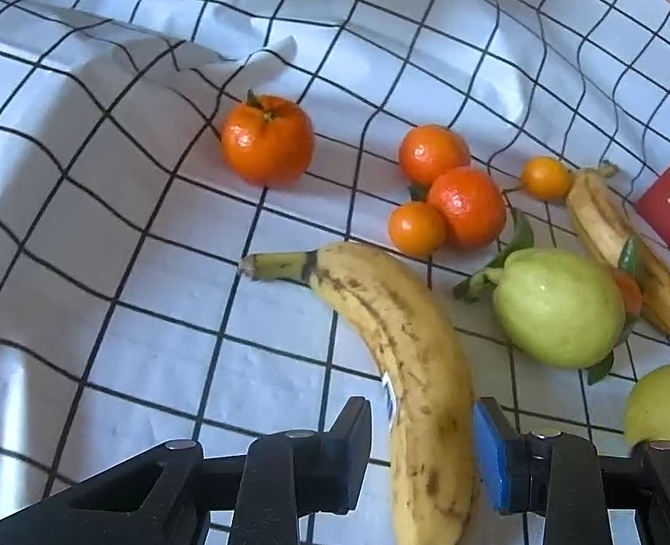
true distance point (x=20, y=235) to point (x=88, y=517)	6.2 inches
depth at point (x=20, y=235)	7.4 inches
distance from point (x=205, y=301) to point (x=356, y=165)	5.3 inches
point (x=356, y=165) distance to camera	12.4 inches
